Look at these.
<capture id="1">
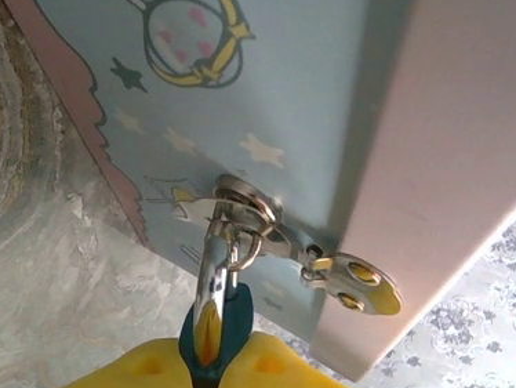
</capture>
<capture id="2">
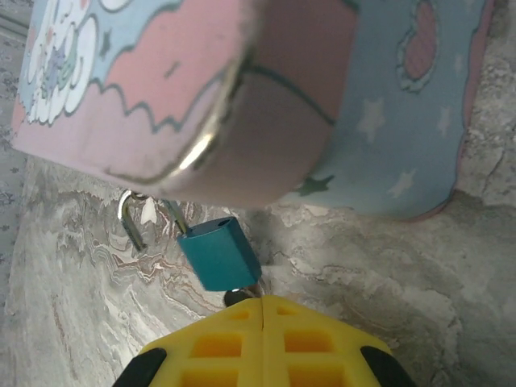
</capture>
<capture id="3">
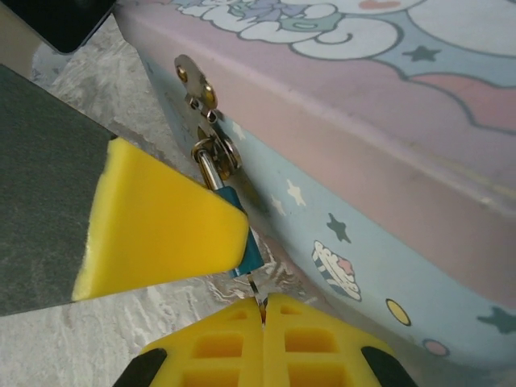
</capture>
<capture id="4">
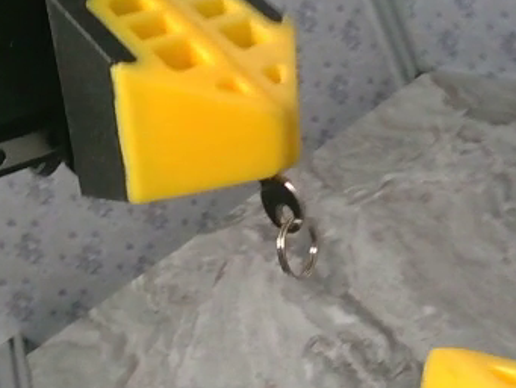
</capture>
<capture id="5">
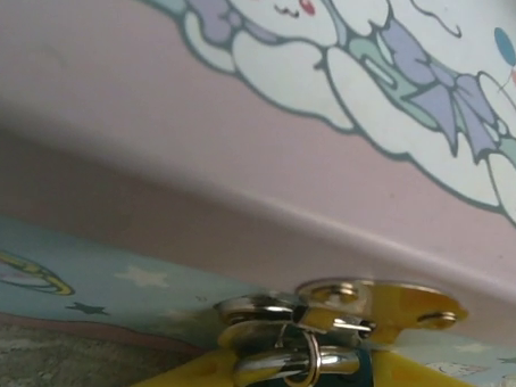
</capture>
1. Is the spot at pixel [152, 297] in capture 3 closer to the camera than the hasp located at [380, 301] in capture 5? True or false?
False.
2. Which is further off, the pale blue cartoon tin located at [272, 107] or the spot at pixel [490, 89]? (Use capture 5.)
The spot at pixel [490, 89].
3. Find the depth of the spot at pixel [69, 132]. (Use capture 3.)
6.4 cm.
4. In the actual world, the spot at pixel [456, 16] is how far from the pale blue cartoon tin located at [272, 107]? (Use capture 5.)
4.5 cm.
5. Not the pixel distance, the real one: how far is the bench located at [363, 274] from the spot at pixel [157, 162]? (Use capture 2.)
7.6 cm.
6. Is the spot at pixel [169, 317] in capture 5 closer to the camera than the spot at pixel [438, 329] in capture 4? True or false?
True.
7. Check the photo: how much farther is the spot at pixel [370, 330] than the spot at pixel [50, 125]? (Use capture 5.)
3.6 cm.
